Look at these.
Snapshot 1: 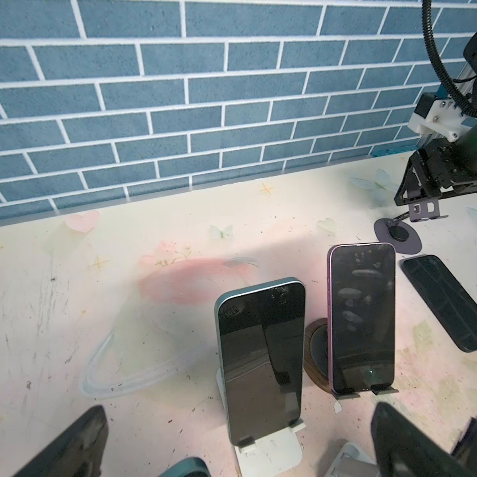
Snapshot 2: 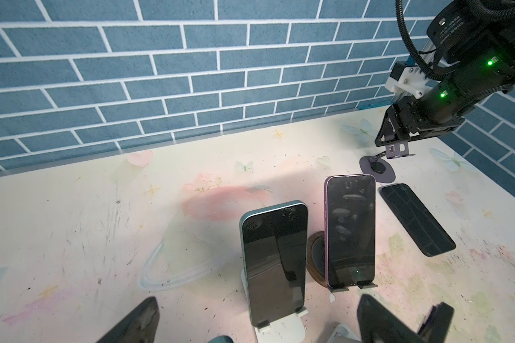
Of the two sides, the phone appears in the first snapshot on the right.
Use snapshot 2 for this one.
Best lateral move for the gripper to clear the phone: left.
